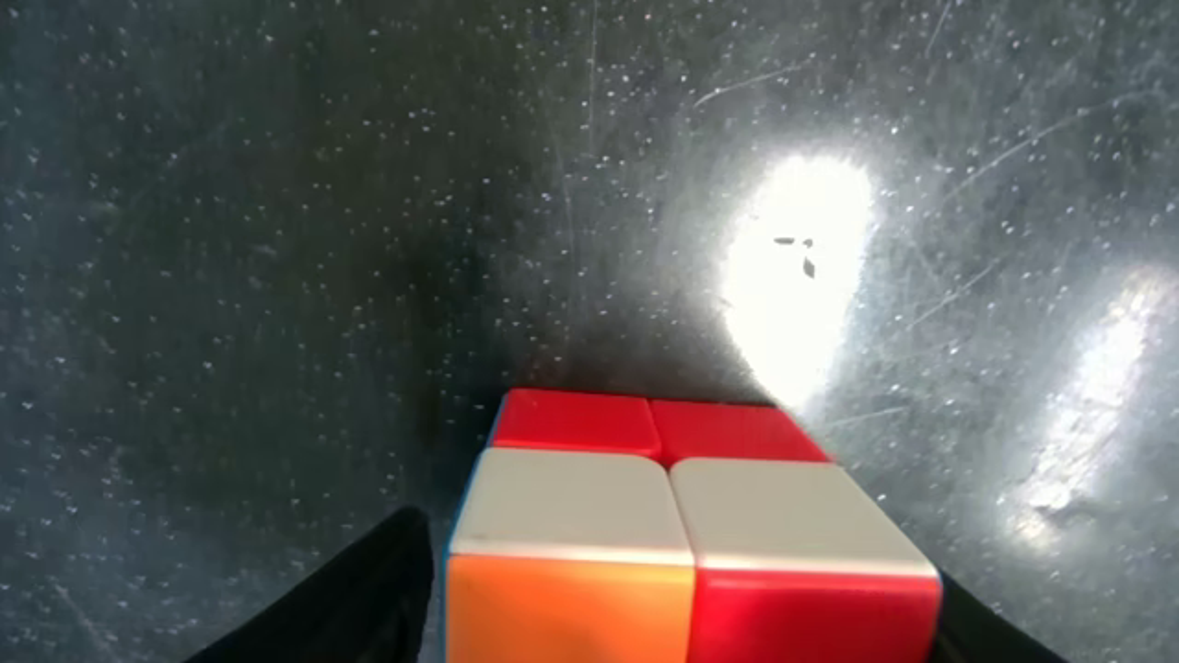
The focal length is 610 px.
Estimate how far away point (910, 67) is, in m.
0.10
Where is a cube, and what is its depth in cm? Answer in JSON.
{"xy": [817, 581], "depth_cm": 6.3}
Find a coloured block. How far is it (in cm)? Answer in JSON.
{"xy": [549, 420], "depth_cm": 9.3}
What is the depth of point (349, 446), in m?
0.11
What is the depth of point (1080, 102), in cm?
9.7
